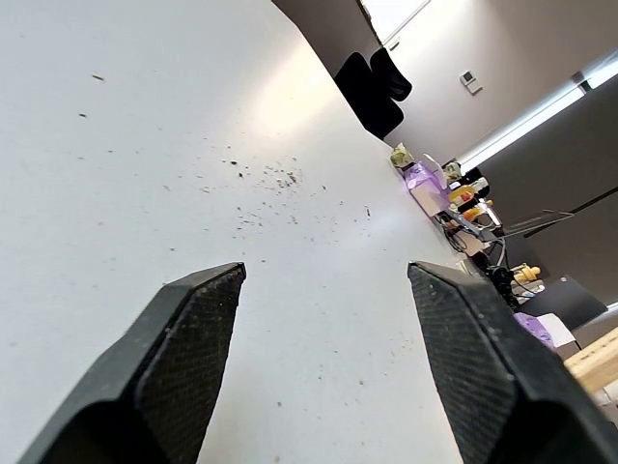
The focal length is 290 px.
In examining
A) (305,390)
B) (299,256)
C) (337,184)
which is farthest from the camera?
(337,184)

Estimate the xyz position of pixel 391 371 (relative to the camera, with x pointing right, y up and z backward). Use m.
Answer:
(0.043, -0.072, -0.175)

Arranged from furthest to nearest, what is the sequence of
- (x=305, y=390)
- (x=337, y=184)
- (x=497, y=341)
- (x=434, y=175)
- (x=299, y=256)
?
(x=434, y=175)
(x=337, y=184)
(x=299, y=256)
(x=305, y=390)
(x=497, y=341)

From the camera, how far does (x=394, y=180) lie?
0.606m

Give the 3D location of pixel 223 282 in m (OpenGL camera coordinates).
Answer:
(-0.027, -0.009, -0.083)

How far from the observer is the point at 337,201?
0.268 m

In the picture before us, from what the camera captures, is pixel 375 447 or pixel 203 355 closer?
pixel 203 355

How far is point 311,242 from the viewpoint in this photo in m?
0.189

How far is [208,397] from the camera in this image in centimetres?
7.3

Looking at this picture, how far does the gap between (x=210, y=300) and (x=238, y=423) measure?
0.040 meters

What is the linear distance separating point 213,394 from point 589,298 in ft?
3.946

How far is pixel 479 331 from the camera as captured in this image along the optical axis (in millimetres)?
58

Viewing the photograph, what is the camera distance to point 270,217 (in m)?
0.169

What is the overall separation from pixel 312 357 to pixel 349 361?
0.092 feet

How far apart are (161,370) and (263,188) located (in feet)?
0.459

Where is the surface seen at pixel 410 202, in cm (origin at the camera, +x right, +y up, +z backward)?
(19.3, 10.2, -61.6)

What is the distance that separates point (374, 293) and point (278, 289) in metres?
0.100

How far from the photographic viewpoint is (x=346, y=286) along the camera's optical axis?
19.1 centimetres

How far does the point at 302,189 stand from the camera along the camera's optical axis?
222mm

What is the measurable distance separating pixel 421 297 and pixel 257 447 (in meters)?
0.067

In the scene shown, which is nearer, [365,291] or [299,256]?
[299,256]

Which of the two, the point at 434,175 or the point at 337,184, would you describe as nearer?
the point at 337,184

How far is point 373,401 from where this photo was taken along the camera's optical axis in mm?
147
